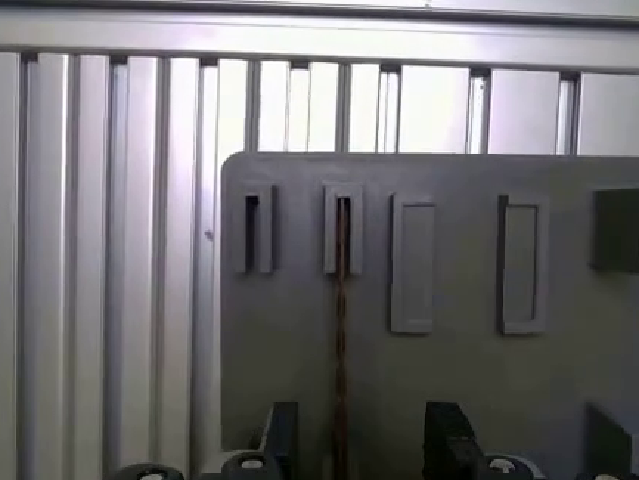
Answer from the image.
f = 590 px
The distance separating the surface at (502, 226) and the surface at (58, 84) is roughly 20.3 centimetres.
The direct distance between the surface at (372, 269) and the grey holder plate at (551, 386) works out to 9.4 centimetres.
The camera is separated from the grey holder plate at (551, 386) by 25.4 centimetres.
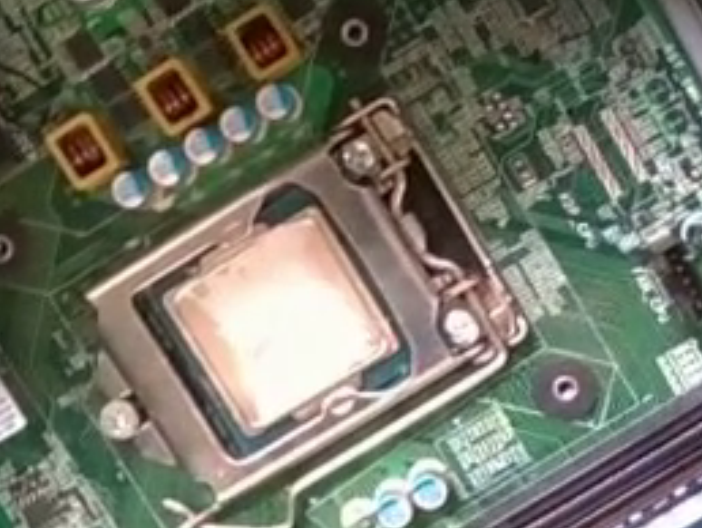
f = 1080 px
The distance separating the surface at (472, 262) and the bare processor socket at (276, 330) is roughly 3.7 centimetres.
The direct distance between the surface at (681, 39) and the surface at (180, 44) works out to 9.3 centimetres.
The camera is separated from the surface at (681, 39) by 20.0 centimetres.
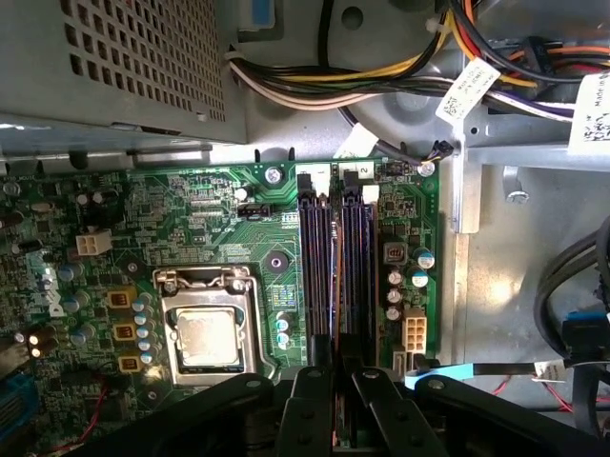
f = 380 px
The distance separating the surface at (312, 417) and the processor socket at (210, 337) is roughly 12.1 centimetres.
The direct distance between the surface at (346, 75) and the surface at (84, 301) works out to 17.6 centimetres.
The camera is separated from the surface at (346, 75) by 17.2 centimetres.
